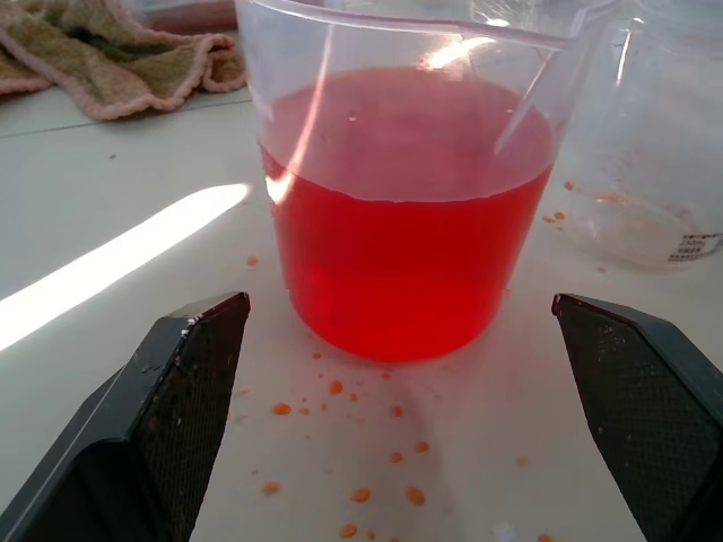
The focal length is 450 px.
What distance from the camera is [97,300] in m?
0.166

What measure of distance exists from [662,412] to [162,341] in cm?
7.8

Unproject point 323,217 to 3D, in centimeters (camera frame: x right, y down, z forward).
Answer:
(-0.9, -1.4, 11.4)

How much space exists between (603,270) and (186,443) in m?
0.174

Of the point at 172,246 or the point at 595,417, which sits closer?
the point at 595,417

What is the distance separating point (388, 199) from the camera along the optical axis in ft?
0.339

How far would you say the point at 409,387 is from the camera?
0.463ft

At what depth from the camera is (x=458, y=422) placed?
13.2cm

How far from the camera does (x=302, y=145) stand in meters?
0.105

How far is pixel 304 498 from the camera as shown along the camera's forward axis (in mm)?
116

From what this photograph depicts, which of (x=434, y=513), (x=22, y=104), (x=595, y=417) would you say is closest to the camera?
(x=595, y=417)

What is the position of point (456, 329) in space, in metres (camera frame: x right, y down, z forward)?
(0.031, 0.018, 0.143)

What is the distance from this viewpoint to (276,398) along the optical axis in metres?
0.138

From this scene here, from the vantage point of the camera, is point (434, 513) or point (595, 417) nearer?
point (595, 417)

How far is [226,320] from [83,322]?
10.5cm

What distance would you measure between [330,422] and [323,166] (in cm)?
7.5

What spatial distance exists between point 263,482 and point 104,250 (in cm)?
12.5

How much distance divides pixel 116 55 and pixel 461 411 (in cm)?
32.9

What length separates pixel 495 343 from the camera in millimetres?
152

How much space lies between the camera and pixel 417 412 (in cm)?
13.5

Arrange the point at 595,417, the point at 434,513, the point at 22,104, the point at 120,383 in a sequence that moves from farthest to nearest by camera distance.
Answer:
the point at 22,104 → the point at 434,513 → the point at 595,417 → the point at 120,383

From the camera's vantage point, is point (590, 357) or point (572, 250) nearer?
point (590, 357)

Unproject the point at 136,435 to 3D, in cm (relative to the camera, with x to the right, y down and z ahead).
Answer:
(-2.9, 2.1, 5.7)
